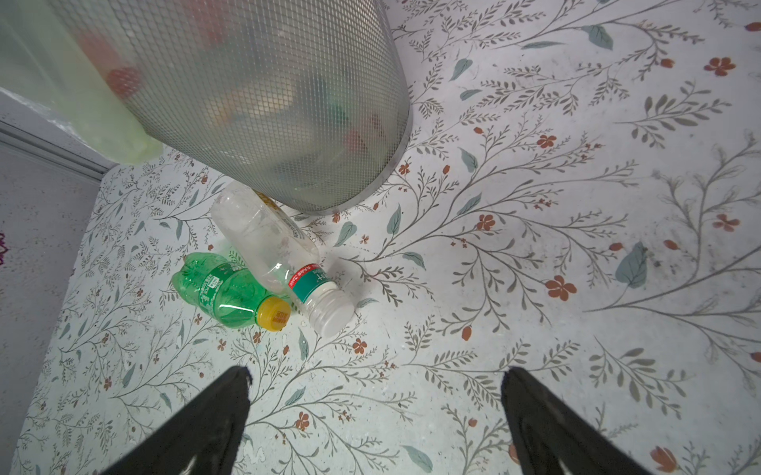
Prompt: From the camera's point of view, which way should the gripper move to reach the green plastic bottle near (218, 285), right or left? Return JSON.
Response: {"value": "left"}

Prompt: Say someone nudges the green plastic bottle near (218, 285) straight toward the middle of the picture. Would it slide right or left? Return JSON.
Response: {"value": "right"}

